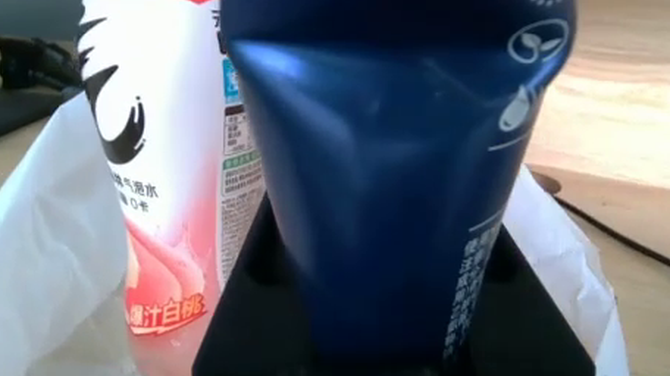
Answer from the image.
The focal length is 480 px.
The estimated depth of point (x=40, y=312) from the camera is 194 mm.
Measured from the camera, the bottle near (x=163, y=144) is 153 mm away.
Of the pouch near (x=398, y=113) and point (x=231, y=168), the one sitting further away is point (x=231, y=168).
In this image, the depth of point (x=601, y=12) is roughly 366 mm.
